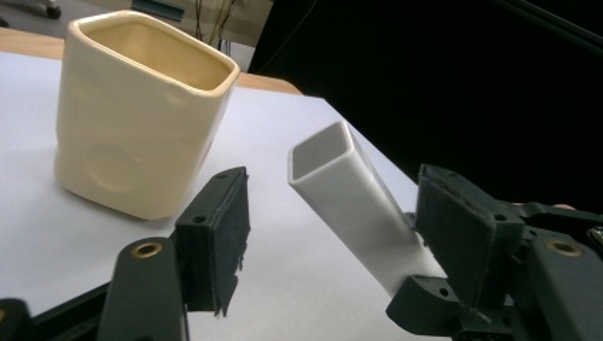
the white square tube at (356, 206) grip opening (cm):
2.1
the white square tube at (356, 206) observed depth (cm):
8.9
